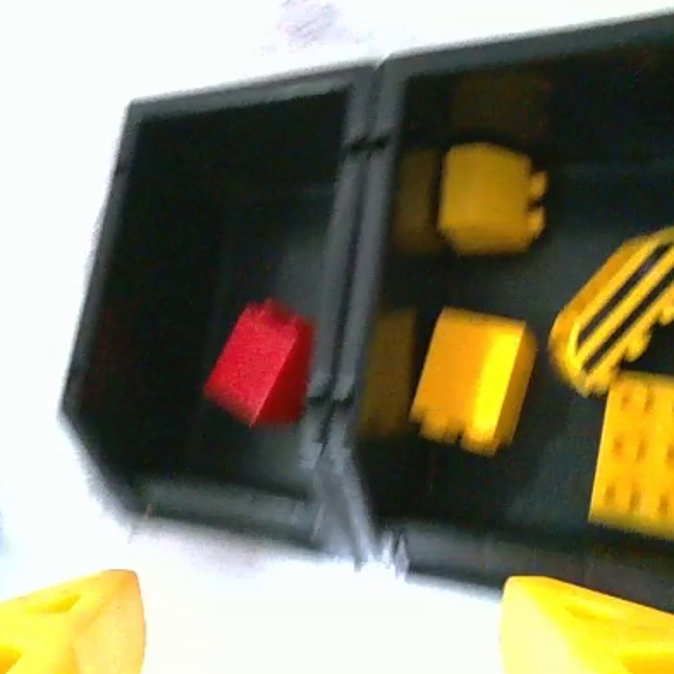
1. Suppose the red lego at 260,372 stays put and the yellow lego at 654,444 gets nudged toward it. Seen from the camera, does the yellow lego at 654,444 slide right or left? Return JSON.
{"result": "left"}
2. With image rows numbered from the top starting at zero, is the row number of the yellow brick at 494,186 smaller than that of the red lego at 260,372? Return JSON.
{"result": "yes"}
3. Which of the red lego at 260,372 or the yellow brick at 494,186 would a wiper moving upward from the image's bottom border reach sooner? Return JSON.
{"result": "the red lego"}
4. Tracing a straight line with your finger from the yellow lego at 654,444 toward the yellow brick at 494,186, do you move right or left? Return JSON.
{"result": "left"}
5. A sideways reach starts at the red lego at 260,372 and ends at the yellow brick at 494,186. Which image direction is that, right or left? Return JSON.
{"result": "right"}
